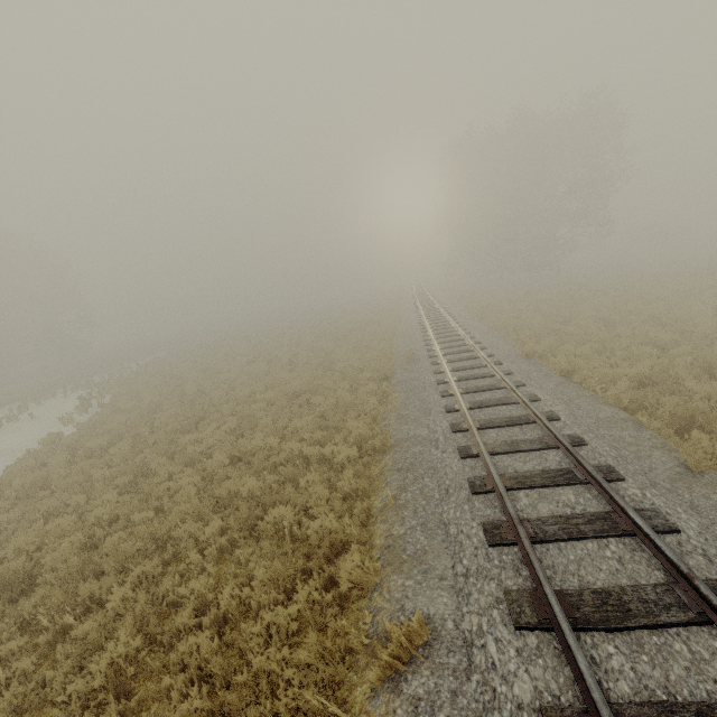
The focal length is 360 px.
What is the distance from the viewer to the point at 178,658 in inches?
194

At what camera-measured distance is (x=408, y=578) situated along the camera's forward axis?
5.13m

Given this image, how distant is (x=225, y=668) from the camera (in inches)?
184

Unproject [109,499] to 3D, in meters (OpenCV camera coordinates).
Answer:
(-6.48, 3.65, 9.31)

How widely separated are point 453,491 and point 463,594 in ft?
6.86

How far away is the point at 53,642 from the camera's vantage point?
5.75 metres

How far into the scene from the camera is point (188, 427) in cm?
1373

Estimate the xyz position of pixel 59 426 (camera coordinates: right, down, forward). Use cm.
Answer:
(-1657, 376, 1989)

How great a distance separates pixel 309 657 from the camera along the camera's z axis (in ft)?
15.0

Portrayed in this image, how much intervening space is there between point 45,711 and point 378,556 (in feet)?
16.0

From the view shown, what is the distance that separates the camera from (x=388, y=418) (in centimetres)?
1127

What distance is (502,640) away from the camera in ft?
12.9

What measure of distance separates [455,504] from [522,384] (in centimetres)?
575

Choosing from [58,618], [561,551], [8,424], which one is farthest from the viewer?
[8,424]

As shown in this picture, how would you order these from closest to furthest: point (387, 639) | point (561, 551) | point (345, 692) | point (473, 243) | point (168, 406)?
point (345, 692) → point (387, 639) → point (561, 551) → point (168, 406) → point (473, 243)

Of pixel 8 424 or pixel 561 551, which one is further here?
pixel 8 424

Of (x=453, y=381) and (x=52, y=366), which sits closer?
(x=453, y=381)

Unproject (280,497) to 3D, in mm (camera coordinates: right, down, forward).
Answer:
(-1654, 2964, 7617)

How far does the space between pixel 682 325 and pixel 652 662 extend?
1450cm

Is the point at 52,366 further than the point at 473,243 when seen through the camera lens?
Yes

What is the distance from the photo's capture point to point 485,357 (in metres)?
13.4
